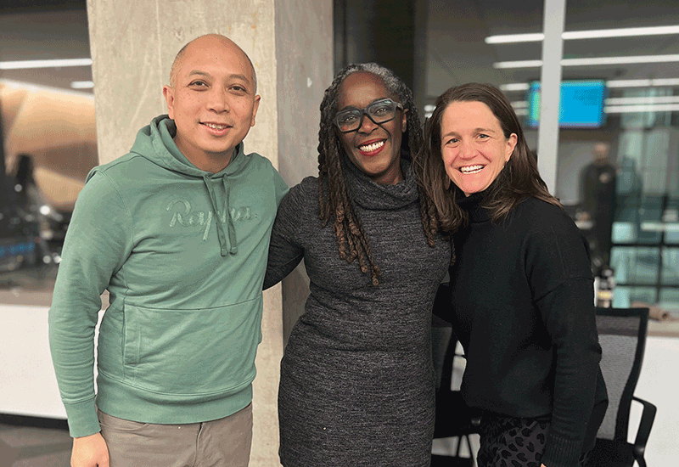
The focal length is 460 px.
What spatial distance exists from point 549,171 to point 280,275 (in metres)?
1.91

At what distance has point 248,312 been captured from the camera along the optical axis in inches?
49.9

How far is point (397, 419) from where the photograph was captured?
1.25 m

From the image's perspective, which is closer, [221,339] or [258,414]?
[221,339]

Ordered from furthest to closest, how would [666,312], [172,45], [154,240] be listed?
[666,312]
[172,45]
[154,240]

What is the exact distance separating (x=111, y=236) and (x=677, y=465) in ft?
9.66

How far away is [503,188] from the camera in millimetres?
1239

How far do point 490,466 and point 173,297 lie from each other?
0.97 m

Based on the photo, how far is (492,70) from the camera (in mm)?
4242

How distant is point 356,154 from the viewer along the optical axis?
1306mm

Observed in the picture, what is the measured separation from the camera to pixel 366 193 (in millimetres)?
1293

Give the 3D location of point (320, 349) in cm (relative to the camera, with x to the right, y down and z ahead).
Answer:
(-5, 32, 128)

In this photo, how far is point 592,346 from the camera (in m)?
1.11

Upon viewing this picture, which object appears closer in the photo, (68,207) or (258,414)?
(258,414)

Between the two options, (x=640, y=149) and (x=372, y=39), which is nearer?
(x=372, y=39)

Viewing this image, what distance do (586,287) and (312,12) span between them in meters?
1.63

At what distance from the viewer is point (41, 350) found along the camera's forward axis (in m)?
3.07

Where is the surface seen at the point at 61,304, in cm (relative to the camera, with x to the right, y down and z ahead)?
(-64, 16, 106)

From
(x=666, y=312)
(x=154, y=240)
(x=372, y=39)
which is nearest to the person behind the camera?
(x=154, y=240)

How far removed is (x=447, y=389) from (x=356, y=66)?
163cm

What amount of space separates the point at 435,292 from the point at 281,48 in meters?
1.12

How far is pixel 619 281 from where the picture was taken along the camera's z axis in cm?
482

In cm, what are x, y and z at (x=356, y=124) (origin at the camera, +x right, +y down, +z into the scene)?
(5, -30, 128)
